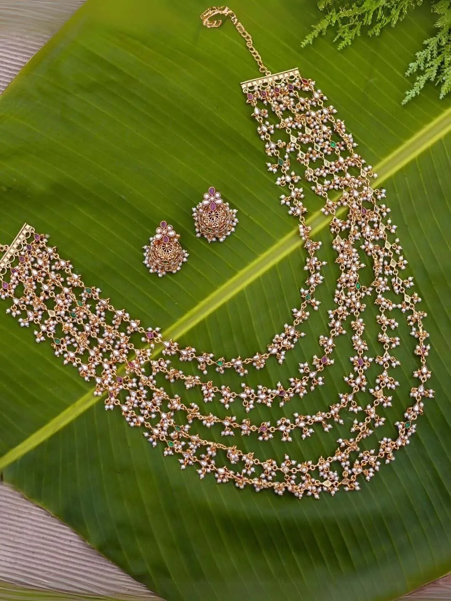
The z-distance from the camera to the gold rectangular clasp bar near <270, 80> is 14.4 inches.
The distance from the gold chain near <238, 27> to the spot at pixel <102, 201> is 4.9 inches.
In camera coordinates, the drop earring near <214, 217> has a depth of 13.9 inches.
